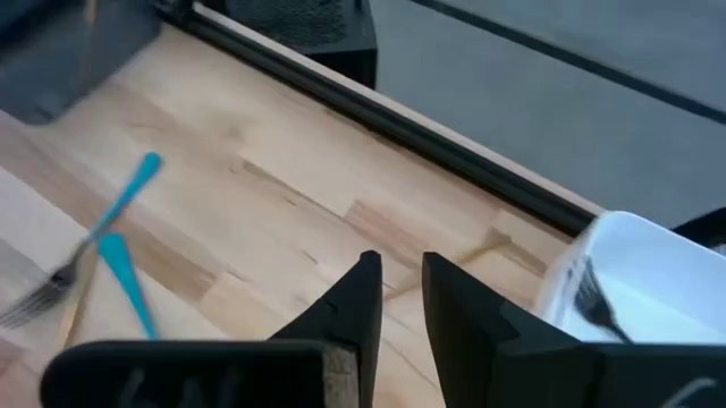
Q: Lateral shift needed to align the end effector with the fork seen at column 590, row 299 in mm? Roughly is fine.
A: About 165 mm to the right.
Q: Project the fingertip-to-fork seen at column 590, row 299 vector onto the approach axis: how long is it in mm? Roughly is fine.
A: 152 mm along the approach axis.
